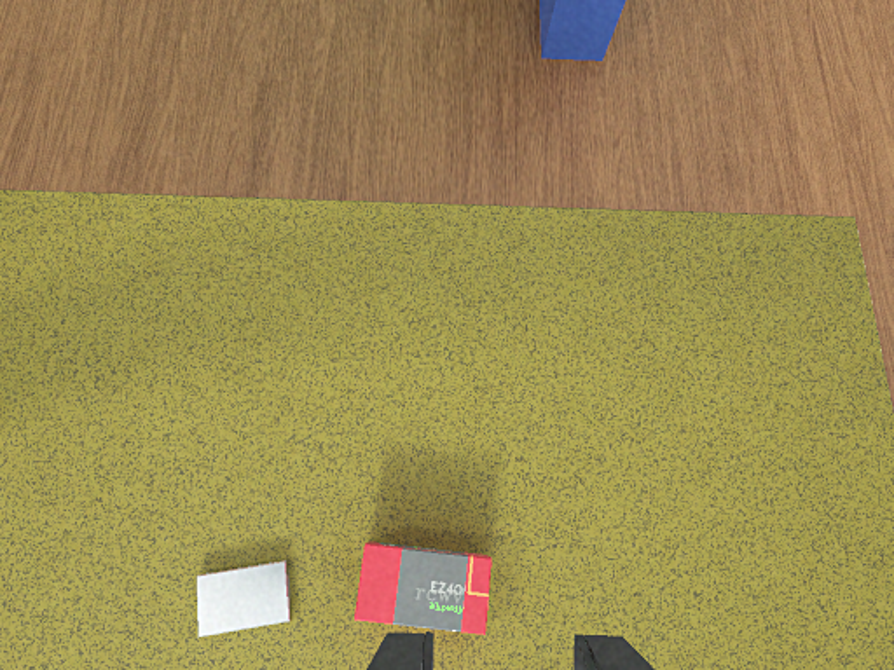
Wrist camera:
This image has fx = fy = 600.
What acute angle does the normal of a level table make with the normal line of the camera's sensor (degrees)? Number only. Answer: 17
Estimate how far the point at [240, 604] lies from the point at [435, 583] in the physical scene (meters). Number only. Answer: 0.122
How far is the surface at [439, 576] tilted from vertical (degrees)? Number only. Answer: 90
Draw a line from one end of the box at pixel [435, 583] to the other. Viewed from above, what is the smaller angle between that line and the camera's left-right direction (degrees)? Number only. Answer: 6
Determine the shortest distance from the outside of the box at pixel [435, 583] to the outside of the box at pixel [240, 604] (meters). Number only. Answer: 0.041
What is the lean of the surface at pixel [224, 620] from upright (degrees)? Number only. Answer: 90
